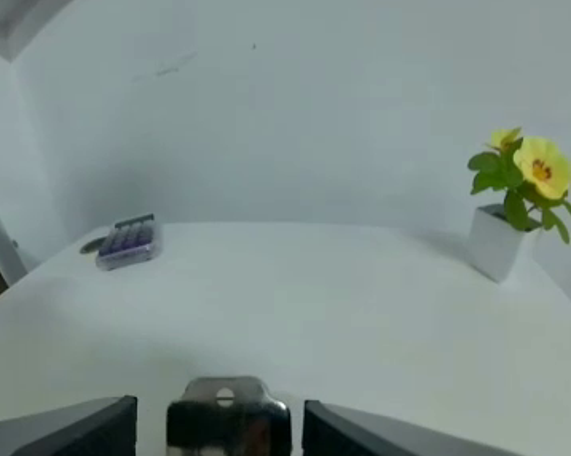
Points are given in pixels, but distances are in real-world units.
Q: What is the distance between point [362, 243] and point [85, 255], measured point to point?
A: 17.4 in
Q: I want to know how far point [418, 188] is from the camera.
A: 17.3 in
Q: Estimate, in the real 3D scene, the distance from point [173, 171] to point [187, 292].
A: 14.8 in
Q: Point [173, 171] closer than point [362, 243]? (Y/N)
A: N
Q: Give me the range from the camera to point [155, 389].
A: 4.8 in
